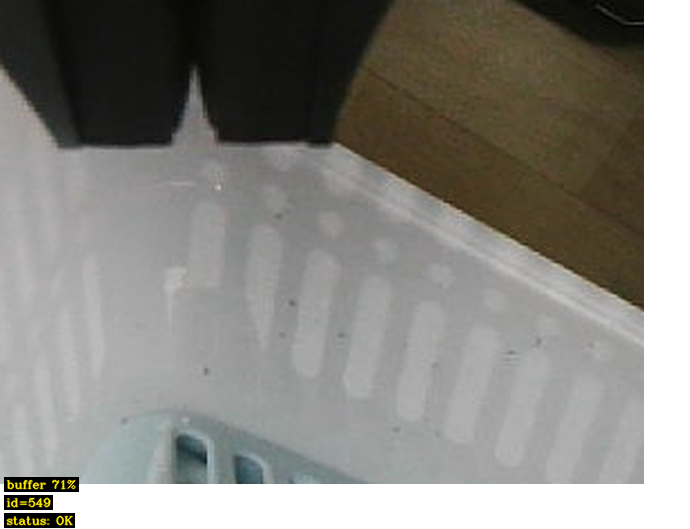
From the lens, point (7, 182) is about 33.8 cm away.
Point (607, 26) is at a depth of 115.1 cm.
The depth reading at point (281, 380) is 36.2 cm.
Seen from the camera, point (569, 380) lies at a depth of 37.0 cm.
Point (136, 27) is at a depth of 9.5 cm.
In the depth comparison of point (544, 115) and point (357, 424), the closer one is point (357, 424).
